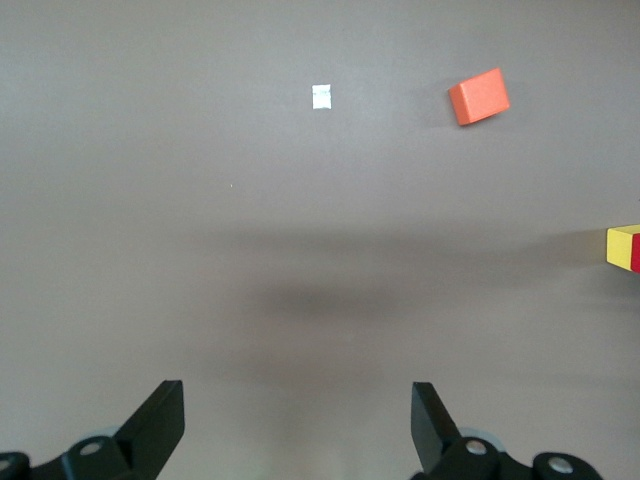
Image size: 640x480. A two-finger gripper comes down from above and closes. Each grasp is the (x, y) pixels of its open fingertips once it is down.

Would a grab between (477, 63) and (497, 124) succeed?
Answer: Yes

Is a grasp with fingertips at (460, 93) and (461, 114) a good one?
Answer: No

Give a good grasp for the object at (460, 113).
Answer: [[445, 116], [509, 89]]

